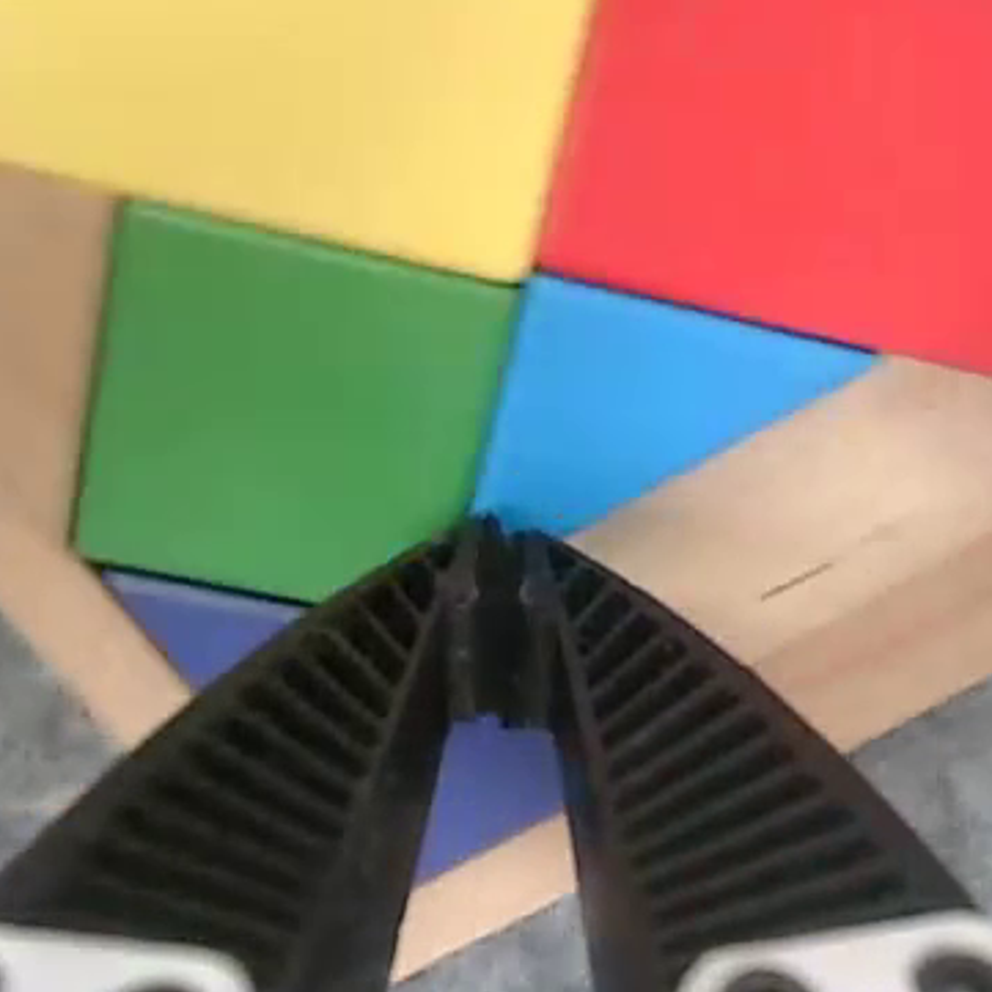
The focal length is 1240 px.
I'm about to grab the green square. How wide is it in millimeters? 36
